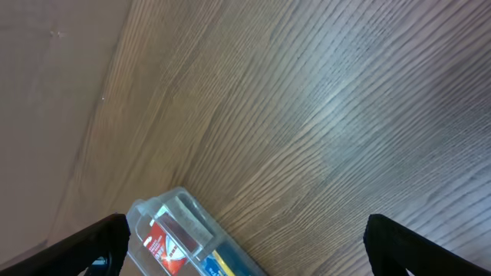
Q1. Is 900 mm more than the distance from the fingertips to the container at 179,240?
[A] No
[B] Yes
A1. [B]

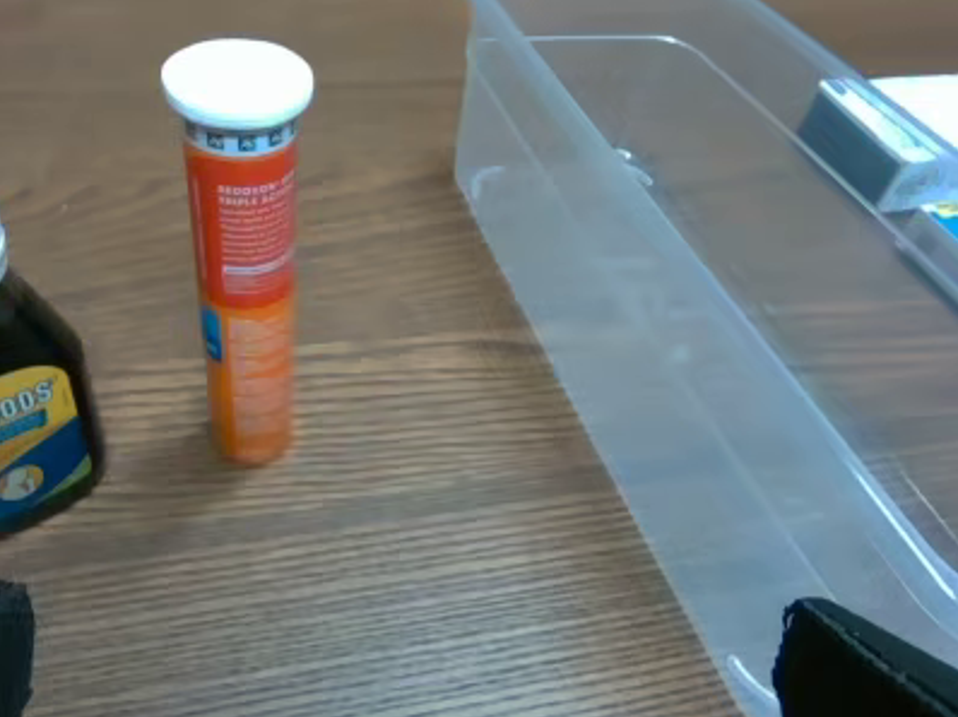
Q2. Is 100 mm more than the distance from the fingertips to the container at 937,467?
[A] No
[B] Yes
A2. [A]

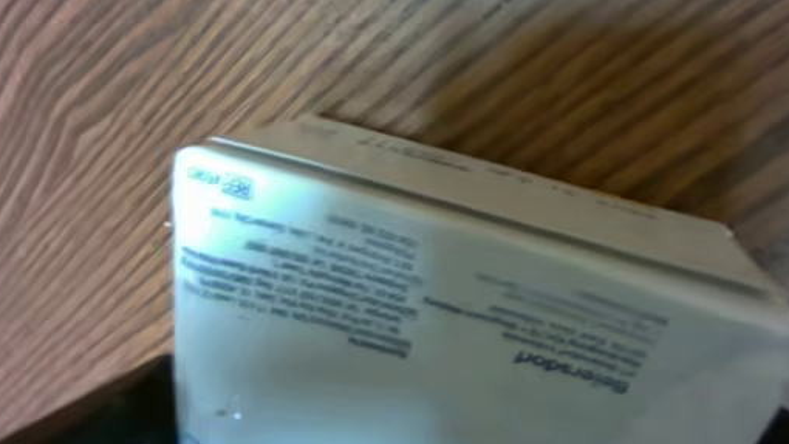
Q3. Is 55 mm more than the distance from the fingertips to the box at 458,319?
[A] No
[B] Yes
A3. [B]

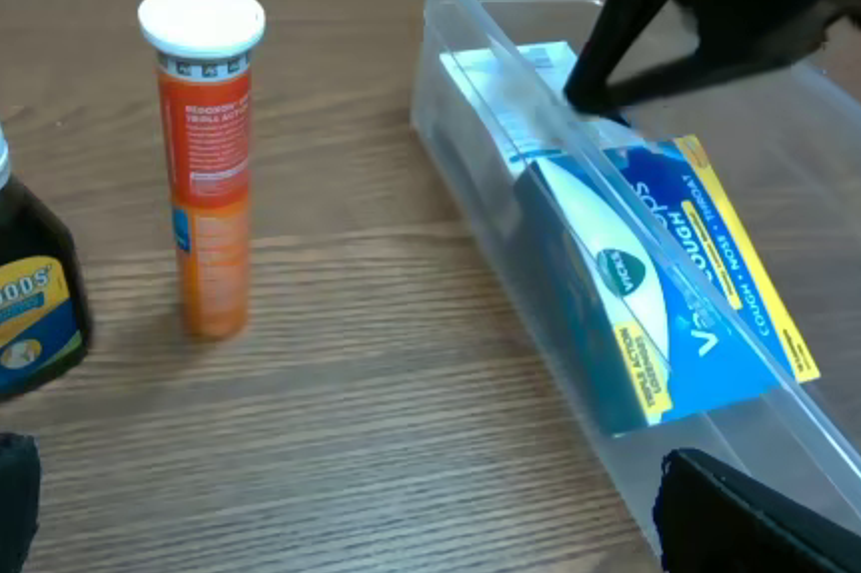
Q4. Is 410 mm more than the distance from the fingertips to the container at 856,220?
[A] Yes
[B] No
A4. [A]

